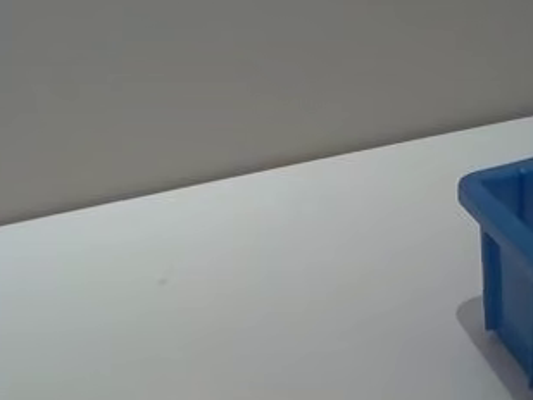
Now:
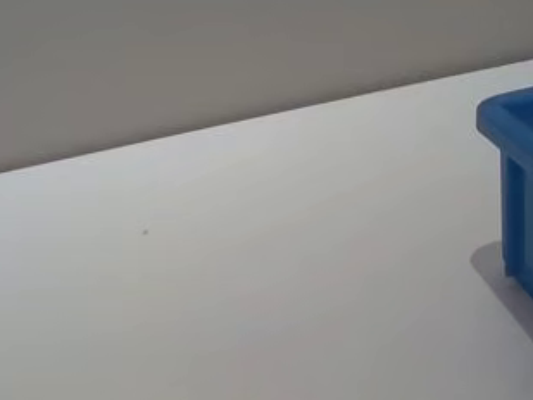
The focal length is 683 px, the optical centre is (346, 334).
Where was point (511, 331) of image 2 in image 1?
[488, 381]
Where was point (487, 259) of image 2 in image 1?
[471, 312]
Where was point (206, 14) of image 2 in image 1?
[220, 76]
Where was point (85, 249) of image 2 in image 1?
[107, 295]
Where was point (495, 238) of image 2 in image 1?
[479, 294]
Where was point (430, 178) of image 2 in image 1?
[422, 233]
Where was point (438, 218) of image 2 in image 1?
[428, 272]
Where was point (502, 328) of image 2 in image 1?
[481, 378]
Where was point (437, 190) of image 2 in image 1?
[428, 245]
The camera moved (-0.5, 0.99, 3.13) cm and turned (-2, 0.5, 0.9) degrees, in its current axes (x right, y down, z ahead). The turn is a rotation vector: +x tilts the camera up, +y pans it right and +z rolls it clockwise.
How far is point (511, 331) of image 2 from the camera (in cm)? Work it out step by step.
In image 1: (488, 381)
Lens distortion: small
Corrected for the turn = (488, 381) rotated by (2, -0.5, -0.9) degrees = (482, 355)
Disparity in x = 482 − 511 = -29 px
Pixels from centre = 482 − 346 = 136 px
Depth = (focal length × move right − pixels from centre × move ahead) / disparity = (683 × (-0.5) − 136 × 3.13) / (-29) = (-341.5 − 425.68) / (-29) = -767.18 / (-29) = 26.5 cm
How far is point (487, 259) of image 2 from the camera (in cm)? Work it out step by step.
In image 1: (471, 312)
Lens distortion: small
Corrected for the turn = (471, 312) rotated by (2, -0.5, -0.9) degrees = (465, 286)
Disparity in y = 286 − 259 = 27 px
Pixels from centre = 286 − 334 = -48 px
Depth = (focal length × move down − pixels from centre × move ahead) / disparity = (683 × 0.99 − (-48) × 3.13) / 27 = (676.17 − (-150.24)) / 27 = 826.41 / 27 = 30.6 cm
